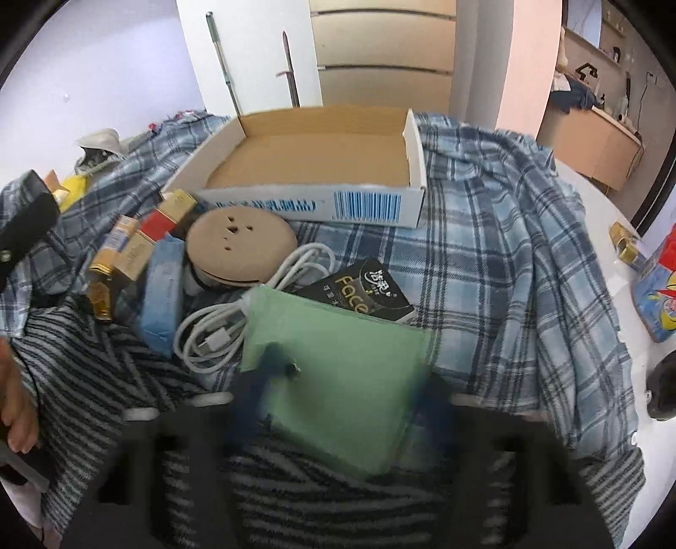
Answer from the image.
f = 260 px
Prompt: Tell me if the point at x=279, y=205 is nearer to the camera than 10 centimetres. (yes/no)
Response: No

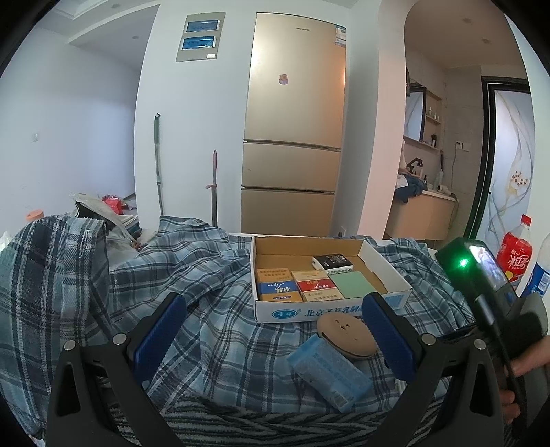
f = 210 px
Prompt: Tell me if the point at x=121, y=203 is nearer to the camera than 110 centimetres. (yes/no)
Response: No

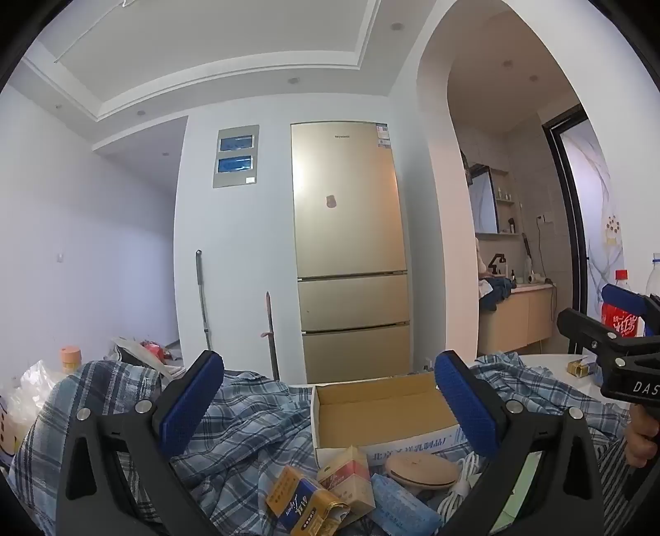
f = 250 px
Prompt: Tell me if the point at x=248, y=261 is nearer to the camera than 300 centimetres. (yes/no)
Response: Yes

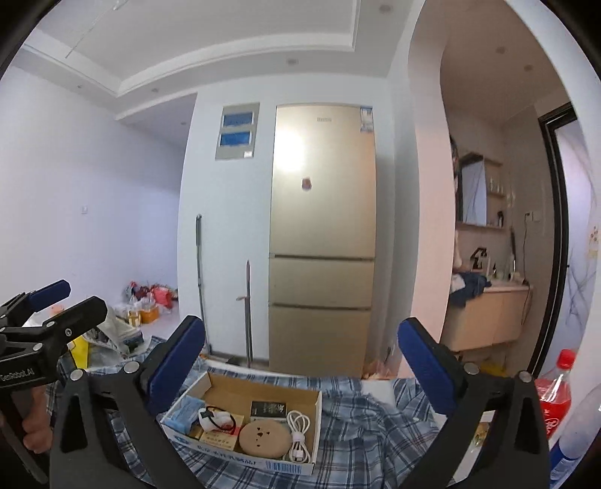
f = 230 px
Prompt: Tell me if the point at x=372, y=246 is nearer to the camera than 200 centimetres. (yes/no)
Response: Yes

